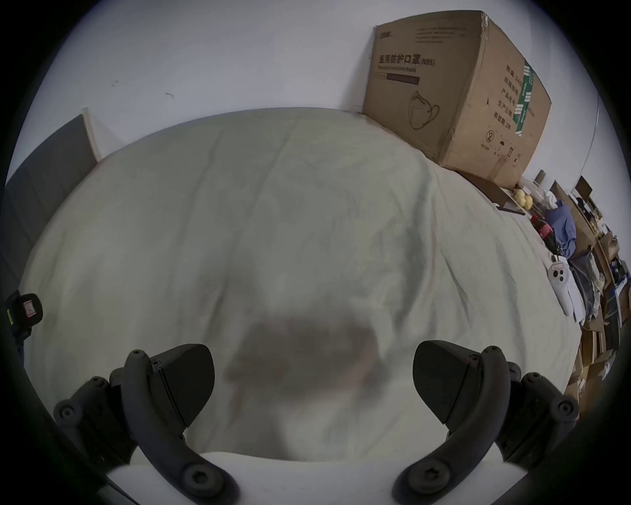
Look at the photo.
[request] Along the viewing direction, how far away is the point at (216,182) in centimeters?
[reply] Approximately 21.0 centimetres.
[request] Measure the point at (435,132) to the point at (275,406), straight line. (in centimeters)
[reply] Just about 59.7 centimetres.
[request] The point at (261,347) nearer to the lens than the point at (435,132)?
[reply] Yep
[request] Measure the straight-line distance from the point at (343,343) to the point at (216,182). (in centimeters)
[reply] Roughly 23.2 centimetres in a straight line.
[request] I need to know which of the point at (275,406) and the point at (343,343) is farther from the camera.
[reply] The point at (343,343) is the farther one.
[request] How far into the scene is the point at (378,394), counting from the camera in centimeters?
[reply] 8.9 centimetres, roughly.
